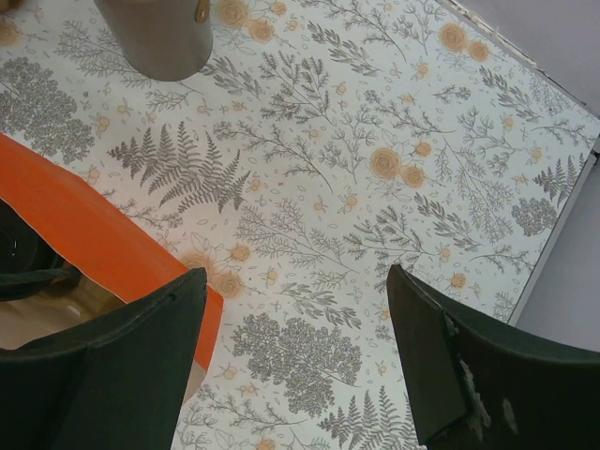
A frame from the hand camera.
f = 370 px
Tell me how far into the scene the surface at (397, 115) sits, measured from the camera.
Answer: 46.7 cm
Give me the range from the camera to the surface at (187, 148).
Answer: 42.2 cm
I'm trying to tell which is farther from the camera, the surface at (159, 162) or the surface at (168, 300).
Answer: the surface at (159, 162)
